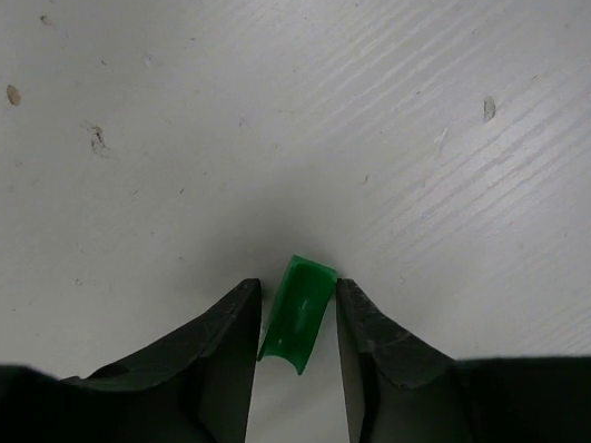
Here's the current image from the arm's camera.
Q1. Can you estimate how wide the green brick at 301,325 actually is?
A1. 1.7 cm

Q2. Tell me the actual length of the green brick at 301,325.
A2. 3.4 cm

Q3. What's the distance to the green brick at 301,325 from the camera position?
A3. 14.3 cm

